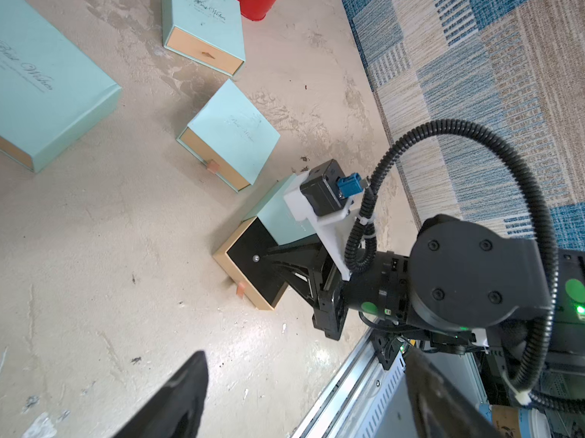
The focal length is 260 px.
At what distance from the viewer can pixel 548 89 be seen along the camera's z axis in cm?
47.3

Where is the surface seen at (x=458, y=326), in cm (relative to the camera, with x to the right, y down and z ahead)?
(9.3, 5.7, 13.9)

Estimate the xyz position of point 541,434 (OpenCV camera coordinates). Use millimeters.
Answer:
(569, 462, 555)

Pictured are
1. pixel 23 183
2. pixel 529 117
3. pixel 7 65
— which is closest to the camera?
pixel 7 65

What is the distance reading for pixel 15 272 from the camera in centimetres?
19.4

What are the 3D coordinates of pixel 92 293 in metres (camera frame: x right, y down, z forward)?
(-0.162, 0.057, 0.219)

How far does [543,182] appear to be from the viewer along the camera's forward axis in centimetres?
51.6

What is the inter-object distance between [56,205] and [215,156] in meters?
0.139

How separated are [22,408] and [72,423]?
3.2 cm

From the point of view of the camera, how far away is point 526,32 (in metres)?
0.473

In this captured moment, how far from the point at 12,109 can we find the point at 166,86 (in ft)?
0.475

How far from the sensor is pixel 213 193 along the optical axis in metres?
0.310

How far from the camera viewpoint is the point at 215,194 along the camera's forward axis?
1.021 feet

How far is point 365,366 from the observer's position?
0.430 meters

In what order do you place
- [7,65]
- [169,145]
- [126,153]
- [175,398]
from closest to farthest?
[175,398] → [7,65] → [126,153] → [169,145]

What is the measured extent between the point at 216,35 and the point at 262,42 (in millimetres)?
127

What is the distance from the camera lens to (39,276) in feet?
0.662

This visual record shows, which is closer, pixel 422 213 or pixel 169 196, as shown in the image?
pixel 169 196

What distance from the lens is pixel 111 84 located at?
22.2 cm

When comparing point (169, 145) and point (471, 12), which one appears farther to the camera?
point (471, 12)

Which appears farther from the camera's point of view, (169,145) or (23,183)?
(169,145)

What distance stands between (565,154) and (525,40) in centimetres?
22.9

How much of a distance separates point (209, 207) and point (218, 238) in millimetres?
35
